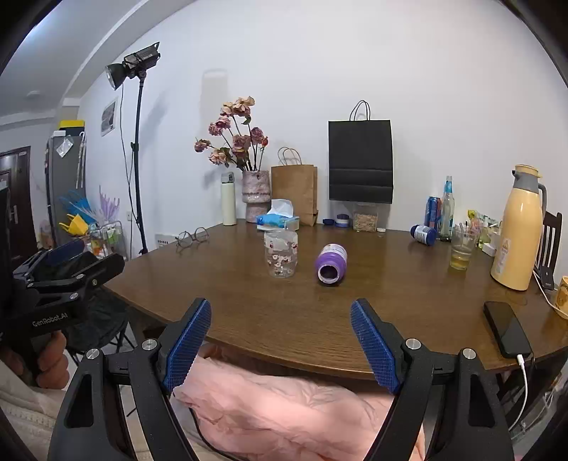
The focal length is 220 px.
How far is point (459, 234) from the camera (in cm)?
44.9
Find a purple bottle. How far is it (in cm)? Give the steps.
Location: (332, 260)
Endpoints: (315, 262), (346, 265)
Size in the image = √((346 − 315)² + (265 − 262)²) = 31 px
Physical size ≈ 6.3 cm
Distance = focal length × physical size / size in the image = 220 × 6.3 / 31 = 44.7 cm
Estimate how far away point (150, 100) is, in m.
1.169
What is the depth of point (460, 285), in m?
0.373
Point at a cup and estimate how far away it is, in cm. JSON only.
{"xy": [464, 235], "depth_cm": 43.5}
